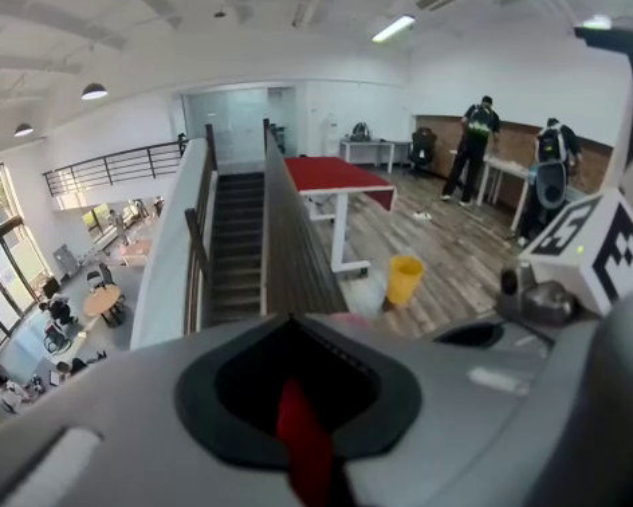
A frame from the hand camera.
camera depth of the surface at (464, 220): 216cm
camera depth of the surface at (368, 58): 305cm
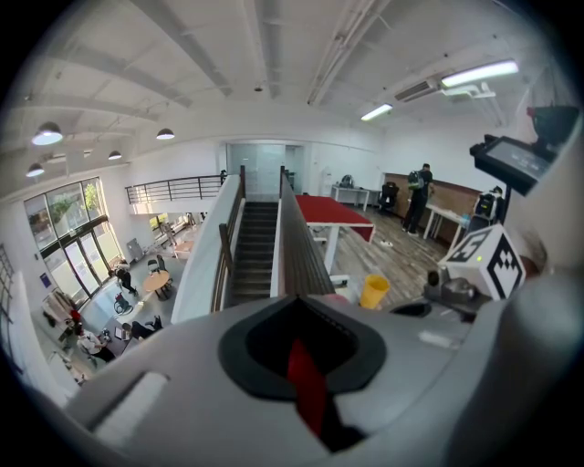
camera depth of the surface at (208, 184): 377cm
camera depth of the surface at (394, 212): 355cm
